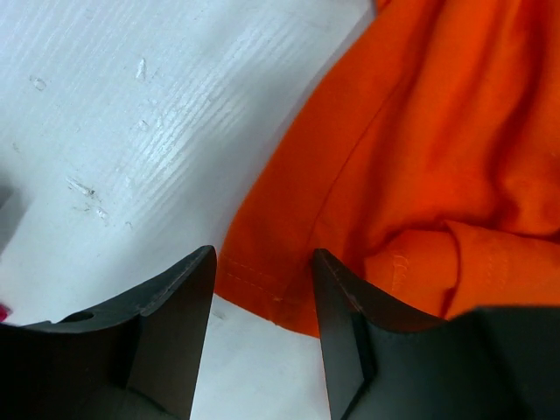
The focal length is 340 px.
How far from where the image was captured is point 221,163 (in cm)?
14.9

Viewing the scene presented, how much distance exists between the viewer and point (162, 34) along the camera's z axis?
0.431 ft

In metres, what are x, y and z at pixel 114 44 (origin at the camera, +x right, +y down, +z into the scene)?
(-0.063, -0.067, 0.132)

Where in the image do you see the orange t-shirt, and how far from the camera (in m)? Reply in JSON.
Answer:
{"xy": [420, 149], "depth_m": 0.130}

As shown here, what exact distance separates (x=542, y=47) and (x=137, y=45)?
14.6cm

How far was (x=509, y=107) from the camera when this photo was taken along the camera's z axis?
0.411 ft

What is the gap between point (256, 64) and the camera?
0.14 m

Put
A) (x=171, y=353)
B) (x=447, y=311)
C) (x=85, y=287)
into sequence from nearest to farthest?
(x=171, y=353) < (x=447, y=311) < (x=85, y=287)

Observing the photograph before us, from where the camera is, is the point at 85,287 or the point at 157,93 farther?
the point at 85,287

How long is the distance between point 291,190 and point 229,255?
0.04 meters

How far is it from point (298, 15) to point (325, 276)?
10.0 cm

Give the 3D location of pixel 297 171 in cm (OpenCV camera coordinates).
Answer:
(0.8, -1.8, 14.0)

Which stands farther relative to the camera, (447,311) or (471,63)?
(447,311)

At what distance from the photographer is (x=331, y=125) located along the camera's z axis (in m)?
0.14

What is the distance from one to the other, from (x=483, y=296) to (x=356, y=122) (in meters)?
0.09

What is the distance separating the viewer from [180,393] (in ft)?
0.32

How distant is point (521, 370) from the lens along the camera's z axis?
3.2cm

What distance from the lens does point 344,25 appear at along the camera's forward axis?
13.4cm
